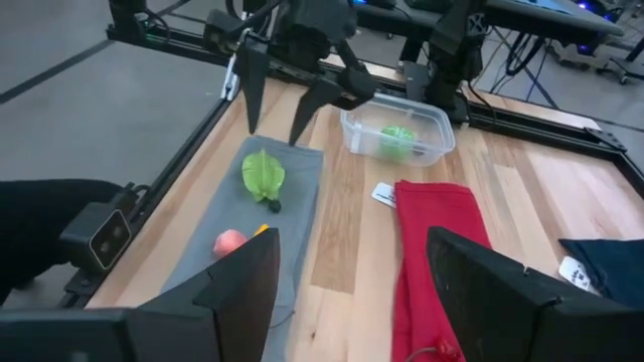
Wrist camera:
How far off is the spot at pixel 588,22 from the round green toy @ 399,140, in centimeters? approx. 85.0 centimeters
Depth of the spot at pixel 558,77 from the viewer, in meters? approx. 3.587 meters
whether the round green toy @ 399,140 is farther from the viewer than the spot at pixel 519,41 no
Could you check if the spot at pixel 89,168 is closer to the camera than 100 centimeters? no
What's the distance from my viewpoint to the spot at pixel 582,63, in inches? approx. 155.3 inches
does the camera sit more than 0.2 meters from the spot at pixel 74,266 yes
